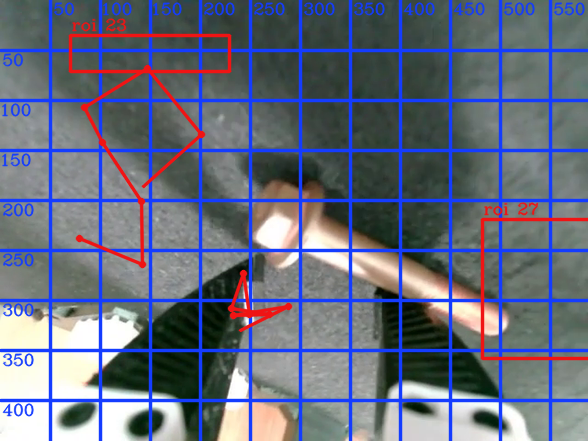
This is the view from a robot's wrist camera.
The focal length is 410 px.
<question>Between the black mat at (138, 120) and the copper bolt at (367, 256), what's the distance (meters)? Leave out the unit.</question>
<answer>0.071</answer>
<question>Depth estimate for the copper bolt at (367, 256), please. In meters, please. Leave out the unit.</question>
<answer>0.111</answer>
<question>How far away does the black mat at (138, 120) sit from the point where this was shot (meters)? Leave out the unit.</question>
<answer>0.110</answer>
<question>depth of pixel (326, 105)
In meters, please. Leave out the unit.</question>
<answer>0.088</answer>
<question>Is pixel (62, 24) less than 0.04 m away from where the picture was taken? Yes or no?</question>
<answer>No</answer>
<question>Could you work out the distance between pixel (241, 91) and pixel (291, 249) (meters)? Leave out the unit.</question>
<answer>0.039</answer>
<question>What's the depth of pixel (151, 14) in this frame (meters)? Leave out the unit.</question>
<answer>0.083</answer>
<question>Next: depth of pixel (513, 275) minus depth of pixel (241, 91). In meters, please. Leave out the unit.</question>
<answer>0.024</answer>
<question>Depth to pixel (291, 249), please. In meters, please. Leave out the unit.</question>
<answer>0.104</answer>
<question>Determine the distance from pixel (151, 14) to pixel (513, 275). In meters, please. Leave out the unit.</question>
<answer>0.110</answer>
